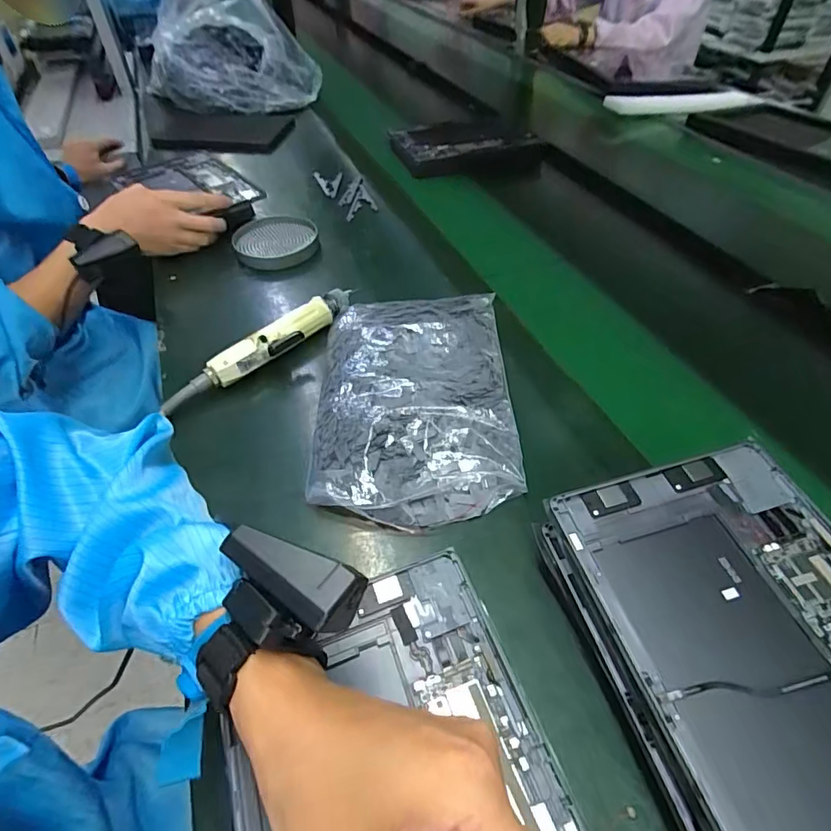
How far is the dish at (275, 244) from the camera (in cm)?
68.3
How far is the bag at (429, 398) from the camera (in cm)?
47.1
